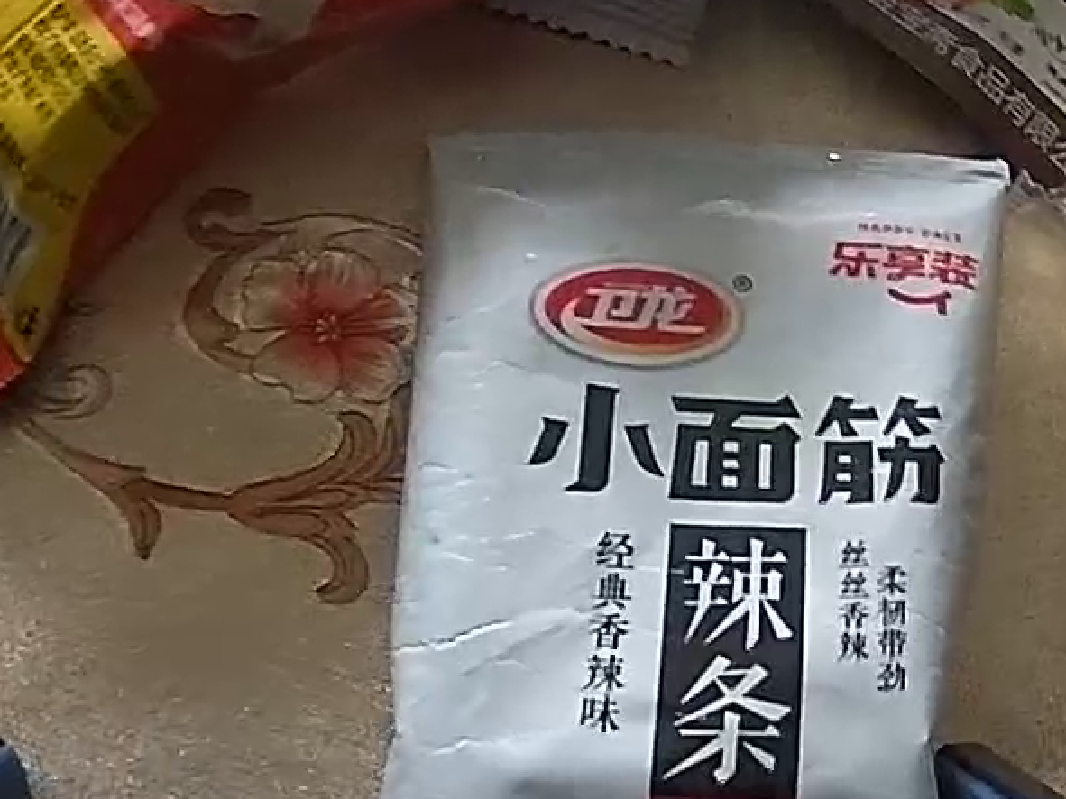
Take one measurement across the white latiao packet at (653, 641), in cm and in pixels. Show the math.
True size ≈ 5.6 cm
Endpoints: (394, 615), (939, 671)
Size in pixels = √((939 - 394)² + (671 - 615)²) = 548 px
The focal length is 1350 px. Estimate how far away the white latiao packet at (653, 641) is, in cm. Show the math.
Depth = focal length · true size / size in pixels = 1350 · 5.6 / 548 = 13.8 cm
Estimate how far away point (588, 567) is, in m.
0.136
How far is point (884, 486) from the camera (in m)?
0.137
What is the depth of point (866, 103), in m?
0.172
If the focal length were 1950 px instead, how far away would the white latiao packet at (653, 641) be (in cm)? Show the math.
Depth = focal length · true size / size in pixels = 1950 · 5.6 / 548 = 19.9 cm
